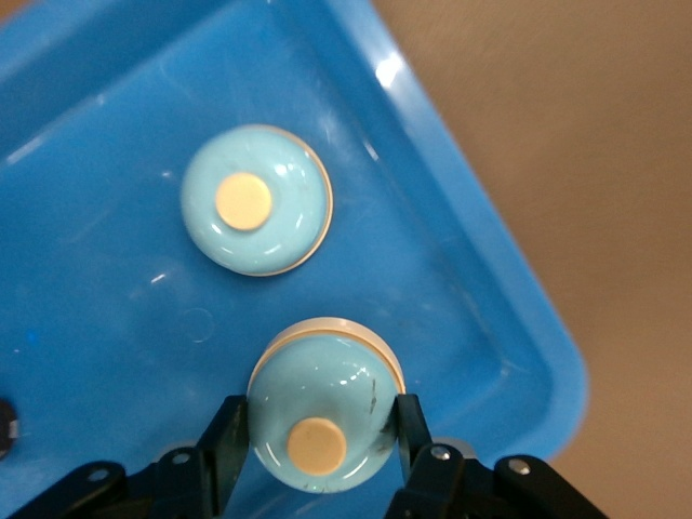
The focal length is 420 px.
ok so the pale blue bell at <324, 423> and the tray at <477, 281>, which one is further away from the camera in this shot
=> the tray
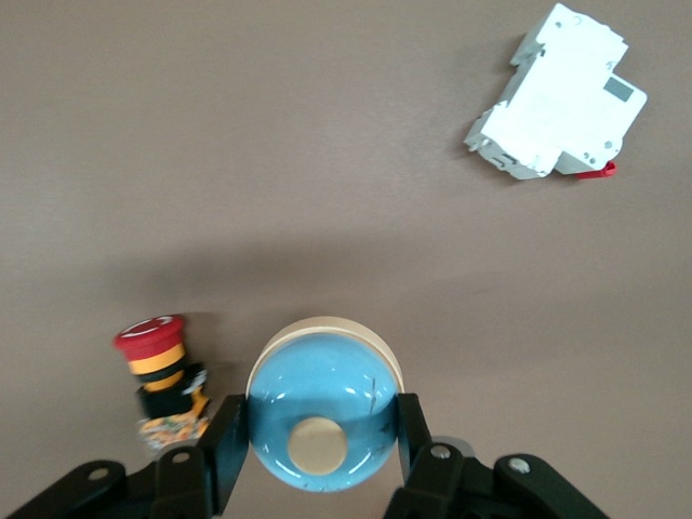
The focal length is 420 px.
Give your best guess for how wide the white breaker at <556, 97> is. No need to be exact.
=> 7 cm
